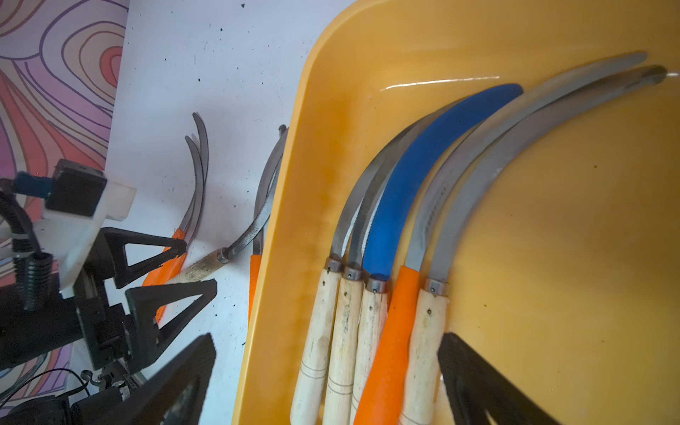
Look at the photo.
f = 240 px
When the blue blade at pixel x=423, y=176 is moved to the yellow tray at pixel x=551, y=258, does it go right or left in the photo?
Right.
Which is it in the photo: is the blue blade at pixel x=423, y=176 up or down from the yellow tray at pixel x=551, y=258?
Up.
